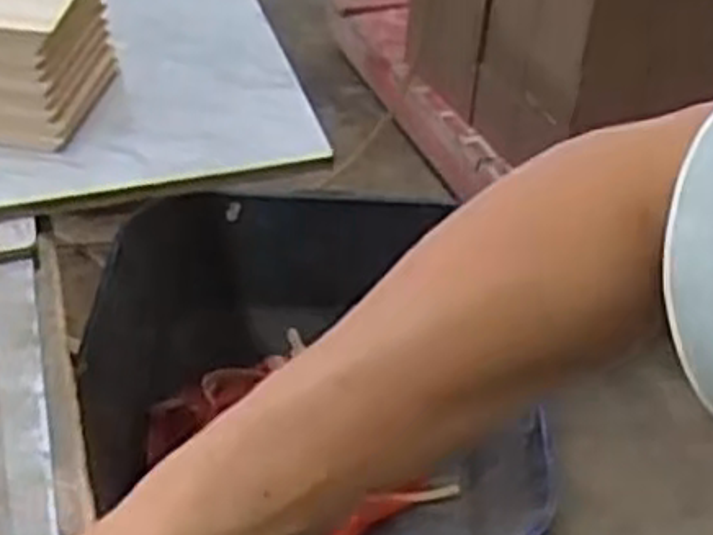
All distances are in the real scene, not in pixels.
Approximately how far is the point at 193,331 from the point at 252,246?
183 millimetres

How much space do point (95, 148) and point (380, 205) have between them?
2.930 ft

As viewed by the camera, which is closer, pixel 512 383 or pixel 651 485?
pixel 512 383

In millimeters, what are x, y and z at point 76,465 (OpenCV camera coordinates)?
(-126, 89, 491)

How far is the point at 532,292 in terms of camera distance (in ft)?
1.12

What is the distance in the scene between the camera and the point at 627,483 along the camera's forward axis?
1.30 metres

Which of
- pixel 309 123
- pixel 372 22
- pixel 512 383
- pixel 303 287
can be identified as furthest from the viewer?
pixel 372 22

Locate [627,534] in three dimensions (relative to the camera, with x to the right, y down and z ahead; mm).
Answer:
(314, 310, 1294)

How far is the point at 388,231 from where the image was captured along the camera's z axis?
1.54 meters

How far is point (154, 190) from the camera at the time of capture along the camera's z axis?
611 millimetres

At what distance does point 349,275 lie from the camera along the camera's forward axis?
1584 millimetres

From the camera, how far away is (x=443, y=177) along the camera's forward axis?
181.1cm

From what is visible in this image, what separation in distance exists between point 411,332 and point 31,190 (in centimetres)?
33.2

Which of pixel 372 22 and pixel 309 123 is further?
pixel 372 22

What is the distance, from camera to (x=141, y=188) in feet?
1.99

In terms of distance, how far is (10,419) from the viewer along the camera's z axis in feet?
1.63

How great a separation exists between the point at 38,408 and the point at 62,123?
19.0 cm

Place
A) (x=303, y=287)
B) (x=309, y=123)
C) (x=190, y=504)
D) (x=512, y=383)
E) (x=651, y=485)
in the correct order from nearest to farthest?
1. (x=190, y=504)
2. (x=512, y=383)
3. (x=309, y=123)
4. (x=651, y=485)
5. (x=303, y=287)

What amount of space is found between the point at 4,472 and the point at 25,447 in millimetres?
15

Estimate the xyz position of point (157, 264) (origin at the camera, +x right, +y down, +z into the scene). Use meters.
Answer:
(-0.268, -0.004, 1.478)

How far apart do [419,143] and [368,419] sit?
4.964 feet

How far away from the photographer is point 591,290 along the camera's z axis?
1.135ft

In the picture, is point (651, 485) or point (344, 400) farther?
point (651, 485)
